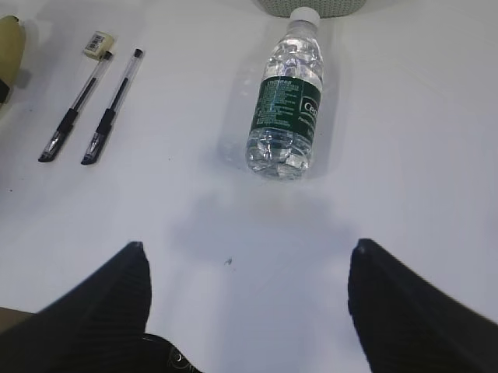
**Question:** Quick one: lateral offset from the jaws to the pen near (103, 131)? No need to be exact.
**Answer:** Left by 6 inches

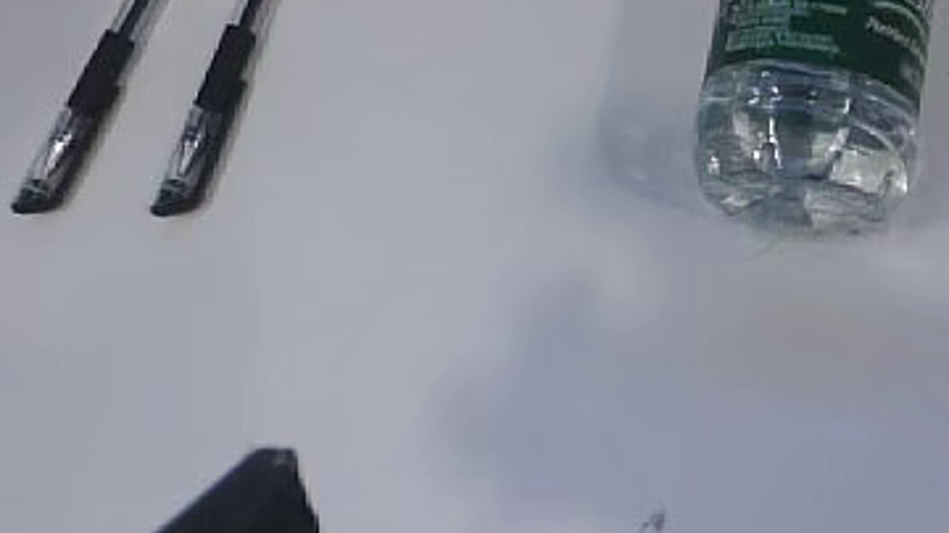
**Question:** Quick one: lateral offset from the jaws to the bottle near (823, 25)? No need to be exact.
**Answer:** Right by 2 inches

